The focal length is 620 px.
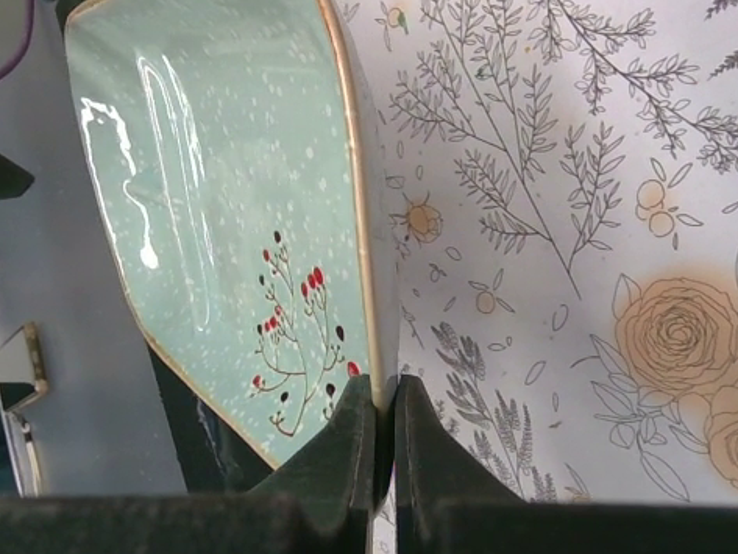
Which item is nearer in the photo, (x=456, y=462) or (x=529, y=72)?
(x=456, y=462)

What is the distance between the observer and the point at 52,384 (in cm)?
63.6

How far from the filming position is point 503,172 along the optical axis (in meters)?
0.241

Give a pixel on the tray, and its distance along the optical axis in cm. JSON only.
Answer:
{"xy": [206, 166], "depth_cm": 21.4}

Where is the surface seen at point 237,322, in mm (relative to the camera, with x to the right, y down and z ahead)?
(-46, 16, 217)

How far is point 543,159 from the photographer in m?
0.228

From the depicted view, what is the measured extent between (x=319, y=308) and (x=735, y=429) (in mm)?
136

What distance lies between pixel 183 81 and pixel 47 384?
54.7 cm

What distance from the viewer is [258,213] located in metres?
0.193

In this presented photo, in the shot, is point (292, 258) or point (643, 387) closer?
point (292, 258)

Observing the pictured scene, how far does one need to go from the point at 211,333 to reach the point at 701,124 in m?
0.182

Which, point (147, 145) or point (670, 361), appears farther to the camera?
point (147, 145)

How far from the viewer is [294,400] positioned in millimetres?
186

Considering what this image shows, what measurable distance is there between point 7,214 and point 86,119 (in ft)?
1.700

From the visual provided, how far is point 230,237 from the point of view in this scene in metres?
0.210

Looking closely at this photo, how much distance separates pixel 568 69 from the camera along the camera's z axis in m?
0.219

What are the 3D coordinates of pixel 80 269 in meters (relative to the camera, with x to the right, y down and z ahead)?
(-0.256, -0.006, 0.553)

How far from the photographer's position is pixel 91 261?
534mm
